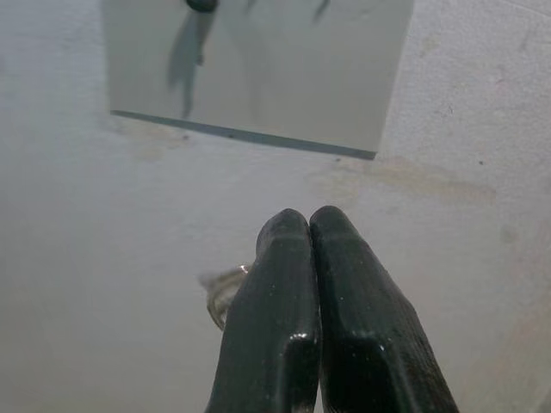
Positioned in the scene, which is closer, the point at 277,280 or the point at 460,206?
the point at 277,280

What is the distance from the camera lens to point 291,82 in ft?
1.15

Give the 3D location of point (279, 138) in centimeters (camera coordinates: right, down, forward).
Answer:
(0.5, -6.7, 37.7)

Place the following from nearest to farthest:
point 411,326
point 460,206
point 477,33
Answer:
1. point 411,326
2. point 477,33
3. point 460,206

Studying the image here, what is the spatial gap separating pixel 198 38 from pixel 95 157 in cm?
19.8

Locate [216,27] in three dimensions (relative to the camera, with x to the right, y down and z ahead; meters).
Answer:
(-0.057, -0.170, 0.342)

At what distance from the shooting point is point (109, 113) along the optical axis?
1.318 ft

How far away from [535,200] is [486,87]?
0.424 ft

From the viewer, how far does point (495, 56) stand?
311 mm

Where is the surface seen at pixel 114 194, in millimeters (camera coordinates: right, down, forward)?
(-204, -10, 444)

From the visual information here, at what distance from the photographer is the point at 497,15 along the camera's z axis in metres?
0.30

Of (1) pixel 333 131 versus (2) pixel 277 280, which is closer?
(2) pixel 277 280

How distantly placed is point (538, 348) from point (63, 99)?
63.4 centimetres

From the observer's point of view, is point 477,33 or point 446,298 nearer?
point 477,33

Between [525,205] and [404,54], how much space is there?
0.20 metres

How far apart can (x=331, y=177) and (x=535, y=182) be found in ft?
0.66

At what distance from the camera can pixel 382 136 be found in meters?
0.35

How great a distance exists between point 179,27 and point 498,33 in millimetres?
294

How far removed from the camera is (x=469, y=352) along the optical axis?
437 millimetres

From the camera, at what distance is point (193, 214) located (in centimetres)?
43.5

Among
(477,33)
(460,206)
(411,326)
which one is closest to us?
(411,326)

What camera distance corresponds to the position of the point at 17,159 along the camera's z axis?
452mm

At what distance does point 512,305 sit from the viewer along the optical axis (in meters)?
0.40
